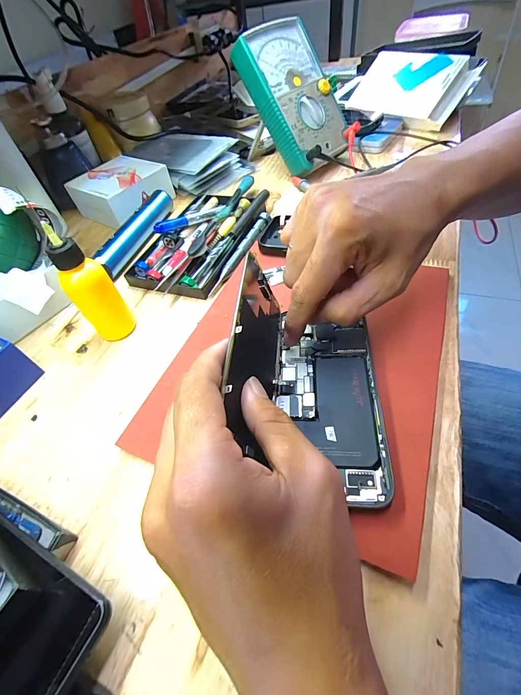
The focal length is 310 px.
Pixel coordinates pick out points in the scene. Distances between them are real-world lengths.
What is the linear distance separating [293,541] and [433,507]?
0.116 m

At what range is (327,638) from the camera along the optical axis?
3.76 inches

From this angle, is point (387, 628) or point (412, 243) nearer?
point (387, 628)

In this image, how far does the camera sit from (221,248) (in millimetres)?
340

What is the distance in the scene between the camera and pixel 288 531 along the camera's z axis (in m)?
0.102

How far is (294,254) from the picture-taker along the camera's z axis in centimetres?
20.3

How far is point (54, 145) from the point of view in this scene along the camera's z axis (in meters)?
0.422

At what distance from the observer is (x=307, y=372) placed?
222 mm

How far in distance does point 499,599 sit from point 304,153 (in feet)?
1.667

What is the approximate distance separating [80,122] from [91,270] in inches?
15.17

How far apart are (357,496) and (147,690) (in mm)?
133

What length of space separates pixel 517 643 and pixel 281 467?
0.888 ft

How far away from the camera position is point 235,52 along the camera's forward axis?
377mm

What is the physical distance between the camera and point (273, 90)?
39.8 cm

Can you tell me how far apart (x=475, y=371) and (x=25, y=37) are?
2.612 ft

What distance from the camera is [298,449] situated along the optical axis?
0.130 metres

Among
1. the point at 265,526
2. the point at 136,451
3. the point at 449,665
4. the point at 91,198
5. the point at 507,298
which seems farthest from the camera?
the point at 507,298

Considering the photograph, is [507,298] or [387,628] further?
[507,298]

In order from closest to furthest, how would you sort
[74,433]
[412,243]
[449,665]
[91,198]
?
[449,665] → [412,243] → [74,433] → [91,198]

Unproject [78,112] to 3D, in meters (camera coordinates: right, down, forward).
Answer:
(-0.278, -0.358, 0.476)

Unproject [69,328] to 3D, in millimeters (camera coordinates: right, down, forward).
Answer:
(-189, -18, 309)

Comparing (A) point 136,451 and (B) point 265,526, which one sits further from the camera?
(A) point 136,451

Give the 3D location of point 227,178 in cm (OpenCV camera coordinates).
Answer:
(-4.8, -24.3, 44.9)
